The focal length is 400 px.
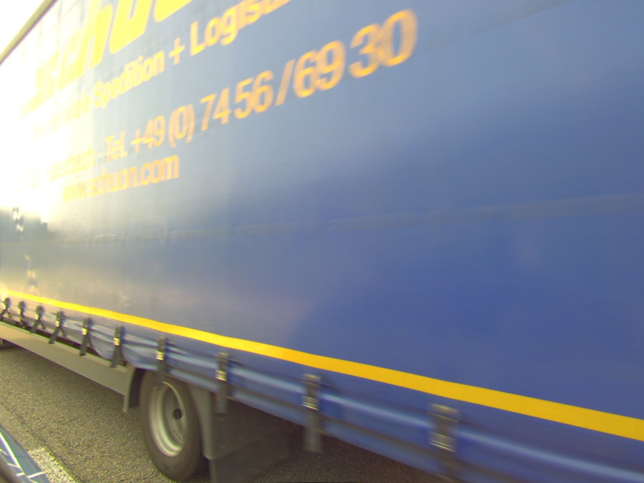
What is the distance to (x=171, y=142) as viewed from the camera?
2414 mm

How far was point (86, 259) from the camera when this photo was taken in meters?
3.07

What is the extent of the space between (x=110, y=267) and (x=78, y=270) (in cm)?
56

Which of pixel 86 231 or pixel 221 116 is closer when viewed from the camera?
pixel 221 116

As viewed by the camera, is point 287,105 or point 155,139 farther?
point 155,139

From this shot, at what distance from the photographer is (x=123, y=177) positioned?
2780mm

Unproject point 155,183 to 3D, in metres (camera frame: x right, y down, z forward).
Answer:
(-1.06, -0.35, 2.53)

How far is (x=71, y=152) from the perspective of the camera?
3.38 metres

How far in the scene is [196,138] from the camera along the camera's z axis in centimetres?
208

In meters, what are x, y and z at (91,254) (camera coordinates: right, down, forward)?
(-1.77, 0.10, 3.05)

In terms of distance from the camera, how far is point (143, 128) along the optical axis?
262 cm

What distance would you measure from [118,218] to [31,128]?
2173mm

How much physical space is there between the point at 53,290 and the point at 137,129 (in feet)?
6.11

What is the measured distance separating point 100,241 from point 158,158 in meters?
0.92

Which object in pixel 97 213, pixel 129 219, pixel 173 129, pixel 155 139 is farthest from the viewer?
pixel 97 213

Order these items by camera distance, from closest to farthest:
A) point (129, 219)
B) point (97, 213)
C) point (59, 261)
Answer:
1. point (129, 219)
2. point (97, 213)
3. point (59, 261)

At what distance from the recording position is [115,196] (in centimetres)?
283

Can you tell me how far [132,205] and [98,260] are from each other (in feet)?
1.94

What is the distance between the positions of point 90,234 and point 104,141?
2.26ft

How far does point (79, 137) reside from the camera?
325 cm

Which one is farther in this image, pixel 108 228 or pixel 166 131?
pixel 108 228

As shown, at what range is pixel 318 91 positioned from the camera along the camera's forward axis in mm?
1453

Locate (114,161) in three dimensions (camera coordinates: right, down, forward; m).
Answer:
(-1.49, -0.56, 2.86)
